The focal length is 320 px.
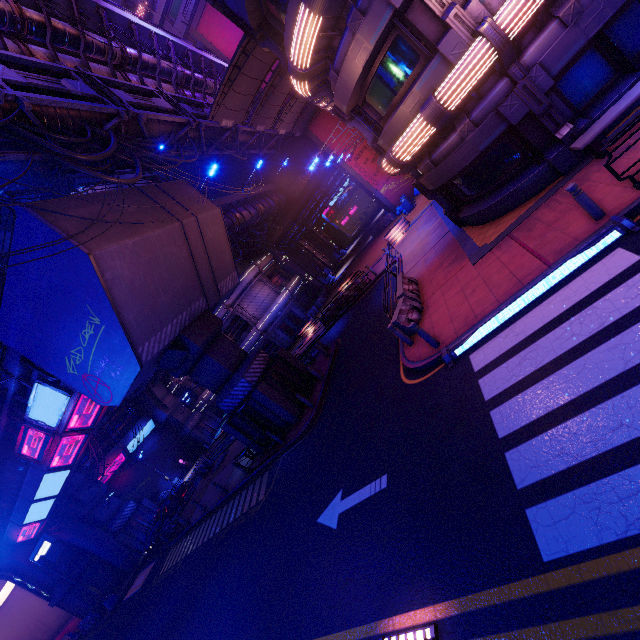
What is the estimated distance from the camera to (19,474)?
830 inches

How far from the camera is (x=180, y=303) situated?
16.1 metres

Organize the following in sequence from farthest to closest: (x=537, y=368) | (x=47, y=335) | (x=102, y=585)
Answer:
(x=102, y=585)
(x=47, y=335)
(x=537, y=368)

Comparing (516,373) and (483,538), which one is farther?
(516,373)

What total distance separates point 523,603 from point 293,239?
4319cm

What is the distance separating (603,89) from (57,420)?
1022 inches

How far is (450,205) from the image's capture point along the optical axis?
1452cm

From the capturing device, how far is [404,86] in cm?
1068

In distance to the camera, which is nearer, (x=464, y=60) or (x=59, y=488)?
(x=464, y=60)

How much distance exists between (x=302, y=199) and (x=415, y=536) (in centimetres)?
3581

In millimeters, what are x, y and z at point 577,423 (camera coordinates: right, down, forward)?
(4033, 1621, 5012)

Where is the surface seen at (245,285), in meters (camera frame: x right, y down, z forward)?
(-8.22, -3.81, 35.31)

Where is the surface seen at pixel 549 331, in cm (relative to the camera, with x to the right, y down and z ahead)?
(480, 24, 669)

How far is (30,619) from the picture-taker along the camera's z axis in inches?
1307

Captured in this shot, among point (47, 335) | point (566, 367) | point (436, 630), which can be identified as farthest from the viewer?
point (47, 335)

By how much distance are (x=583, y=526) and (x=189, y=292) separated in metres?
16.8

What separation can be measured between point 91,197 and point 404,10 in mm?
13306

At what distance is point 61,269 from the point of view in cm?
1183

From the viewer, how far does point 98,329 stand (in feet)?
42.3

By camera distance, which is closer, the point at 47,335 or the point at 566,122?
the point at 566,122

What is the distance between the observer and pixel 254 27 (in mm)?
12406

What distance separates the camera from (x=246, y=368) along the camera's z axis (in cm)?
1711

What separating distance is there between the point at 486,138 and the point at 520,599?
1151 cm
